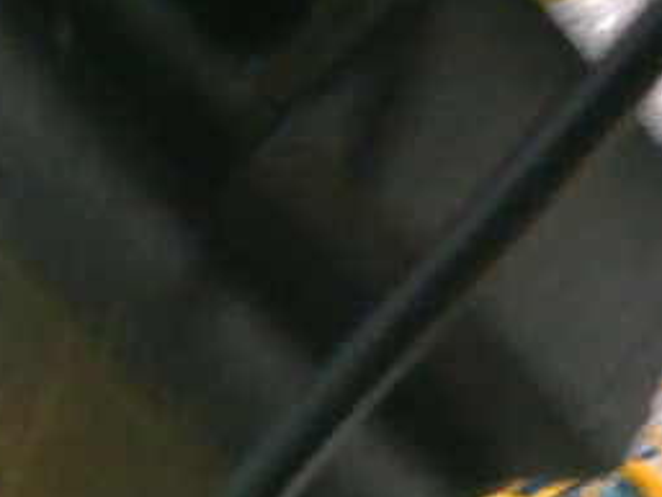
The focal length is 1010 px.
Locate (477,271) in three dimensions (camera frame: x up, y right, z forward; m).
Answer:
(-0.001, 0.006, 0.040)

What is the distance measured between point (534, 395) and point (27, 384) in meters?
0.027

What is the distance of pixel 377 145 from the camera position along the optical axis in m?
0.041

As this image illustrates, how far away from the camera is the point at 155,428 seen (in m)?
0.049

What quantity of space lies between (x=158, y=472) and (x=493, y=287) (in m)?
0.021

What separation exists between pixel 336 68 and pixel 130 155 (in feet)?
0.035

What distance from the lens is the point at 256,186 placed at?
0.042m

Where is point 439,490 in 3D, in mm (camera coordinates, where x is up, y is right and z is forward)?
(-12, 5, 49)

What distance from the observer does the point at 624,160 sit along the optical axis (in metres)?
0.049

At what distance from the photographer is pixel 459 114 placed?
1.74 inches

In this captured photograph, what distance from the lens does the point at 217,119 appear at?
0.041 meters

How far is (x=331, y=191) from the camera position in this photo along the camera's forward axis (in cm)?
4.1

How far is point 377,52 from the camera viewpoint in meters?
0.041

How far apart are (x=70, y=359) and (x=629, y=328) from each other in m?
0.026

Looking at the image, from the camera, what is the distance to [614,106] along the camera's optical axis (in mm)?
39

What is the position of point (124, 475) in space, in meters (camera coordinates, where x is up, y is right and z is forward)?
(-0.012, -0.011, 0.054)
